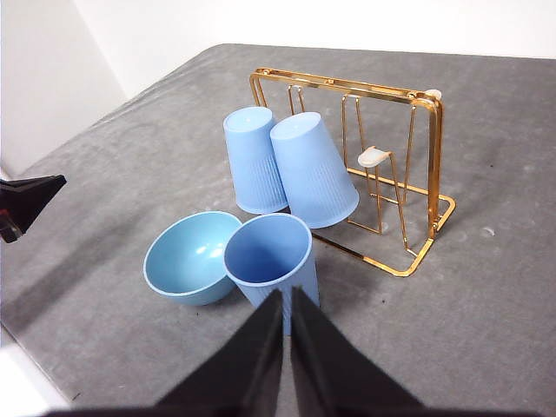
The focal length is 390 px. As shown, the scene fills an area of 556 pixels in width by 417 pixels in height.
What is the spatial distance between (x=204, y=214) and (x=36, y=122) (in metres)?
1.227

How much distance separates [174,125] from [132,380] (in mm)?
524

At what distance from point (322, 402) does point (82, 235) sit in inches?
24.40

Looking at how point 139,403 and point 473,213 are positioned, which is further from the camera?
point 473,213

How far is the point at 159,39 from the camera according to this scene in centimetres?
124.5

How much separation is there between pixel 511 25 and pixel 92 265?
73.4 cm

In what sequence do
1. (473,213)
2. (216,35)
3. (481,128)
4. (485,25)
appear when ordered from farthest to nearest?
(216,35) → (485,25) → (481,128) → (473,213)

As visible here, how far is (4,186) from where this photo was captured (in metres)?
0.425

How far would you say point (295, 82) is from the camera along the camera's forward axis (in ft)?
1.390

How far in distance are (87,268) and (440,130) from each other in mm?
483

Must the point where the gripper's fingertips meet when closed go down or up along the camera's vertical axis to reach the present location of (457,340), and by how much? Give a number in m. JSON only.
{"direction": "down", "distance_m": 0.090}

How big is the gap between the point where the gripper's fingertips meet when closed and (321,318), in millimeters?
25

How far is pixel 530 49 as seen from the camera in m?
0.630

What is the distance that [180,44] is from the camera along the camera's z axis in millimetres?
1195

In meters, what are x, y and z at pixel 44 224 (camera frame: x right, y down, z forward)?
(-0.399, 0.029, 0.654)

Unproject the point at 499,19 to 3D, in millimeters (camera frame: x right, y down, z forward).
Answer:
(344, -302, 630)

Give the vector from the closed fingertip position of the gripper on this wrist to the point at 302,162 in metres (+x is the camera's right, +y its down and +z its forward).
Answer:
(0.017, -0.075, 0.274)

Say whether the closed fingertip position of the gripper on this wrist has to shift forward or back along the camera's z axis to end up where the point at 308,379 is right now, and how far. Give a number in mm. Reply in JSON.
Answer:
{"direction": "back", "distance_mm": 33}

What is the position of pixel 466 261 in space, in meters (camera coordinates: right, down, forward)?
(0.187, 0.056, 0.405)

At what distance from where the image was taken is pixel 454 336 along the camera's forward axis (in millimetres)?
354

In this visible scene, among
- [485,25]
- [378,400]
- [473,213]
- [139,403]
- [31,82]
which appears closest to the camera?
[378,400]

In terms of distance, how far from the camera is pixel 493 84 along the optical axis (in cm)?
61.1

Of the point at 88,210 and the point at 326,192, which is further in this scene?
the point at 88,210

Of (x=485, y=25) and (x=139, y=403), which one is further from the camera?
(x=485, y=25)

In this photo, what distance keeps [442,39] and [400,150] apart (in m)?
0.294

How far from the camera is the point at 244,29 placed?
992 mm

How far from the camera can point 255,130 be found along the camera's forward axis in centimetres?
41.7
